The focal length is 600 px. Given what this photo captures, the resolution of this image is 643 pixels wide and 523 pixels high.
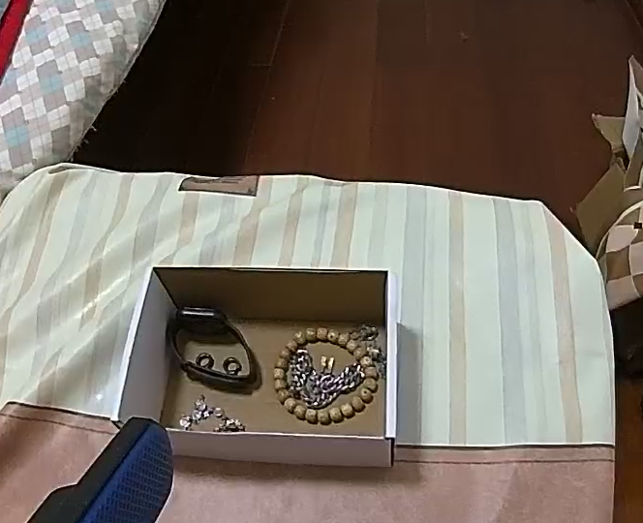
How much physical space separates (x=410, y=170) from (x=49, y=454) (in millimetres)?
895

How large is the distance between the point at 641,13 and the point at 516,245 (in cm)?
132.5

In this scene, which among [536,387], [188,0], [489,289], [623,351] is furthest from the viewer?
[188,0]

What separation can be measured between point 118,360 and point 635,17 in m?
1.610

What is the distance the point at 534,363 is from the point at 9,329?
444 mm

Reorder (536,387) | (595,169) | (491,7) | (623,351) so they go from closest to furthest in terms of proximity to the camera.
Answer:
1. (536,387)
2. (623,351)
3. (595,169)
4. (491,7)

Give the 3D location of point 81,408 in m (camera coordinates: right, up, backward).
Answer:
(-0.194, -0.115, -0.441)

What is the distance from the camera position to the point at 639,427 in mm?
798

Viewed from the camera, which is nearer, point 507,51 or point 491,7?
point 507,51

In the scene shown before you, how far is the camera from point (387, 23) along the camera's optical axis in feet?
4.735

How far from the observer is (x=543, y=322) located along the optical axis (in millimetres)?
444

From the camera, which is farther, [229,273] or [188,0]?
[188,0]

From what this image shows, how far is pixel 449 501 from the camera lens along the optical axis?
0.378 meters

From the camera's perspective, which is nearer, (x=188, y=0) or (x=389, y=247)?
(x=389, y=247)

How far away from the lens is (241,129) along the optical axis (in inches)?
49.47

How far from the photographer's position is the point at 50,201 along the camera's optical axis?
0.563 meters

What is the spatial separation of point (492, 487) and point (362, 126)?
0.962 m

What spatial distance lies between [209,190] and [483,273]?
26.0 cm

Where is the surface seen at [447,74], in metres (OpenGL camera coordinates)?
(0.284, 0.435, -1.314)

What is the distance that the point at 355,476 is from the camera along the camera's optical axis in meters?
0.395

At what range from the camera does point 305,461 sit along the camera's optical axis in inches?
15.34

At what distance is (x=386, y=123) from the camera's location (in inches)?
48.55

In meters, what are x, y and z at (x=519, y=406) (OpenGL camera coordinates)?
(0.142, -0.107, -0.411)
